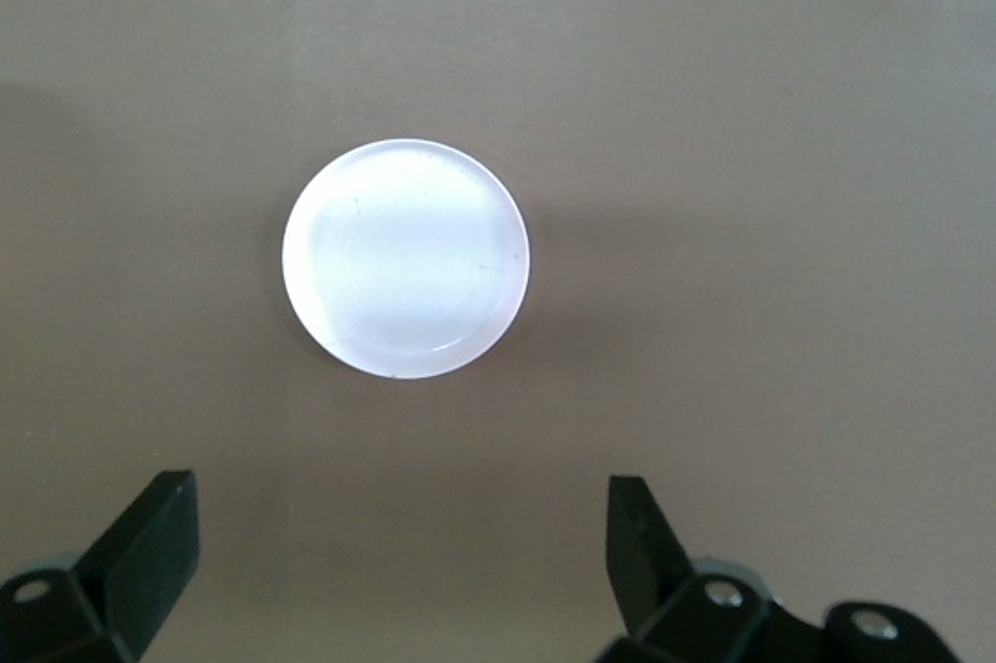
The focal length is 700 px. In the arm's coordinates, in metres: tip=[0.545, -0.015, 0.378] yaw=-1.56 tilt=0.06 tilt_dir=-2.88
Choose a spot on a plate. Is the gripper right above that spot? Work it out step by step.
Plate: pixel (405, 239)
Spot straight below the gripper: (430, 232)
Error right in the image: about -0.019 m
Error up in the image: about -0.006 m
Image right, in the arm's axes = (cos(yaw), sin(yaw)) = (cos(-1.56), sin(-1.56)) = (0.011, -1.000)
Image up, in the arm's axes = (-sin(yaw), cos(yaw)) = (1.000, 0.011)
Move = error right * image right + error up * image up = -0.019 * (0.011, -1.000) + (-0.006) * (1.000, 0.011) = (-0.006, 0.019) m
New position = tip + move = (0.545, -0.015) + (-0.006, 0.019) = (0.539, 0.004) m
Distance to move = sqrt((-0.006)^2 + 0.019^2) = 0.01992 m
Lined up (within 0.02 m)? 0.01992 < 0.02, so yes
